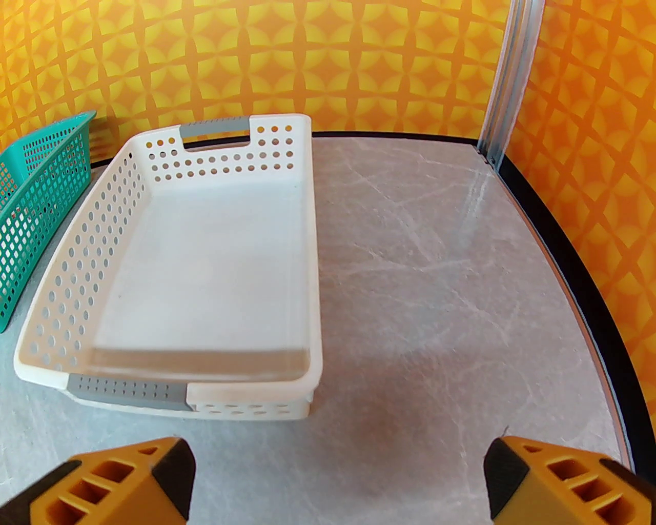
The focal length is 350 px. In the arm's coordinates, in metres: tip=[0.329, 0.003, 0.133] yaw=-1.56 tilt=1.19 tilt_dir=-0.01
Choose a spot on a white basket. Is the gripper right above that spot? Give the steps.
White basket: at (176, 301)
Spot straight below the gripper: (326, 494)
Offset right in the image ≈ -0.130 m
Offset up in the image ≈ 0.145 m
Image right, in the arm's axes = (cos(yaw), sin(yaw)) = (cos(-1.56), sin(-1.56)) = (0.011, -1.000)
Image up, in the arm's axes = (-sin(yaw), cos(yaw)) = (1.000, 0.011)
Move = offset right × image right + offset up × image up = -0.130 × (0.011, -1.000) + 0.145 × (1.000, 0.011) = (0.144, 0.132) m
Goal = tip + move = (0.329, 0.003) + (0.144, 0.132) = (0.473, 0.135) m
Length of the move = √(0.144² + 0.132²) = 0.195 m
Lined up (within 0.02 m)? 0.195 ≥ 0.02, so no
